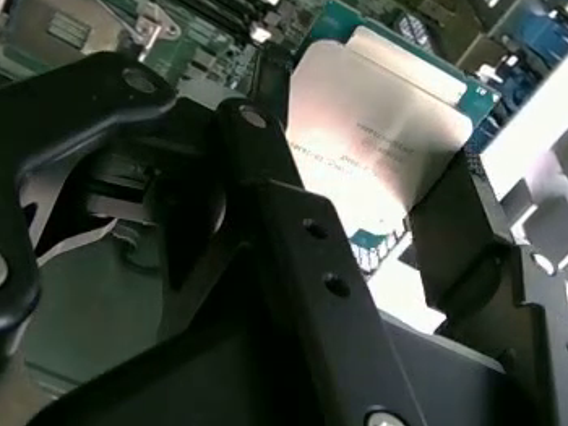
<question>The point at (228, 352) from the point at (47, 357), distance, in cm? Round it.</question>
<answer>25cm</answer>
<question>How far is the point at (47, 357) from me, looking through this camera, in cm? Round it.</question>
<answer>30cm</answer>
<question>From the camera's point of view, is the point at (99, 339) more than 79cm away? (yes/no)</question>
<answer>no</answer>
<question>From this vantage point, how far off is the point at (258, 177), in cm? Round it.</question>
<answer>10cm</answer>
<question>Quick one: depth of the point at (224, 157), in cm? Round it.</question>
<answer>10cm</answer>
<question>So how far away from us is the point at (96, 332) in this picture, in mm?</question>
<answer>323mm</answer>
